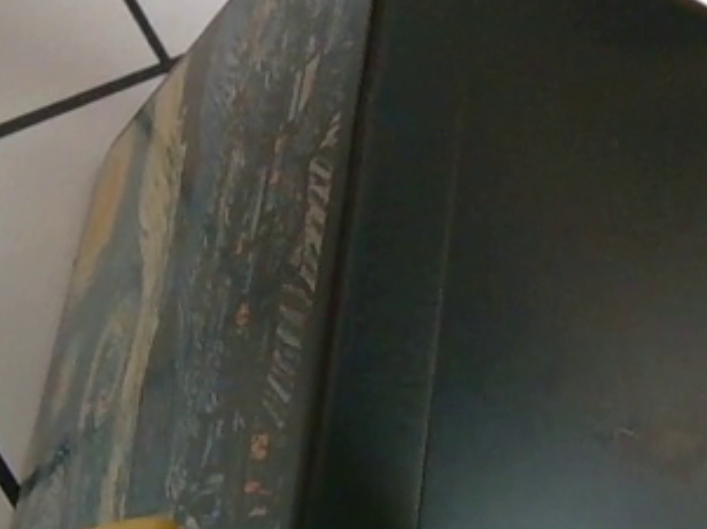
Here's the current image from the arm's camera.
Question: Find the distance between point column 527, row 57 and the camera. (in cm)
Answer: 14 centimetres.

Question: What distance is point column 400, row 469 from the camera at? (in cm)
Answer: 11 centimetres.

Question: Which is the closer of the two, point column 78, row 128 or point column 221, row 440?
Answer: Point column 221, row 440.

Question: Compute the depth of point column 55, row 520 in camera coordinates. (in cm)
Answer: 21 centimetres.

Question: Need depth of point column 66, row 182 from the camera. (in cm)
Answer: 28 centimetres.

